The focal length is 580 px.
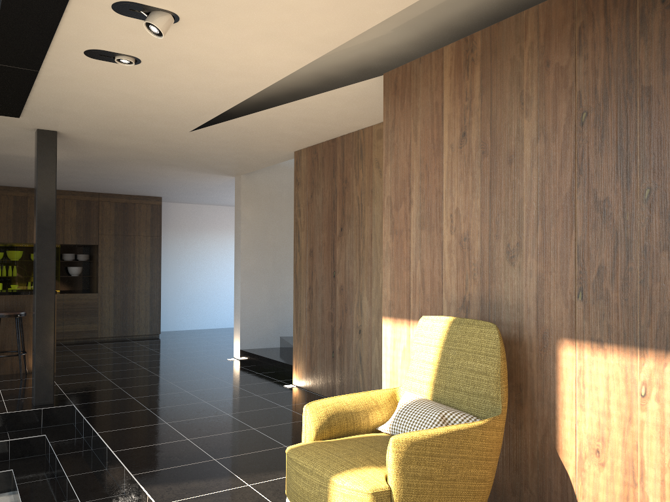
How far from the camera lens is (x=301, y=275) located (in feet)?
21.4

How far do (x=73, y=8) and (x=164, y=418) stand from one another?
351cm

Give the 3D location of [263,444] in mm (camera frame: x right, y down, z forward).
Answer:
(-549, 1421, 4445)

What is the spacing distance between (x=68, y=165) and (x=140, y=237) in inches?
133

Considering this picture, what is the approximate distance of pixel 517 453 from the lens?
9.82 ft

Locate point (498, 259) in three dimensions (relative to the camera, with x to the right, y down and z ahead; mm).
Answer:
(880, 1, 3114)

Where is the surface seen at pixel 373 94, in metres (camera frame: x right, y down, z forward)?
(0.30, -1.27, 4.47)

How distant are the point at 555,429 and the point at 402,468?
91cm

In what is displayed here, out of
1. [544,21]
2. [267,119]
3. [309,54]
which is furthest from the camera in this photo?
[267,119]

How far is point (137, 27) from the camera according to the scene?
3.24m

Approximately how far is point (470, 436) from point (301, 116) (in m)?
3.41

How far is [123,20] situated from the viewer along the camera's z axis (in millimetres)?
3144

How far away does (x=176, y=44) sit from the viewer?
347 cm

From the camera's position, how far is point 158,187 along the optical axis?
9798 mm

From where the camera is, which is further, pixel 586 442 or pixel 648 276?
pixel 586 442

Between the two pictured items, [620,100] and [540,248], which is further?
[540,248]

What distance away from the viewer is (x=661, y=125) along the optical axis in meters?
2.40

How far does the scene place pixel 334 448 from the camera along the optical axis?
2.69 m

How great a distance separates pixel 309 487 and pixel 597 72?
2.26 metres

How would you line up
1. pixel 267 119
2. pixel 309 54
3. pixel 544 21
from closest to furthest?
1. pixel 544 21
2. pixel 309 54
3. pixel 267 119

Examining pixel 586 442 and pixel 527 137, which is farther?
pixel 527 137

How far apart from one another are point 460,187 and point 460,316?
2.46ft

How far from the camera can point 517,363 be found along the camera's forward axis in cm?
300
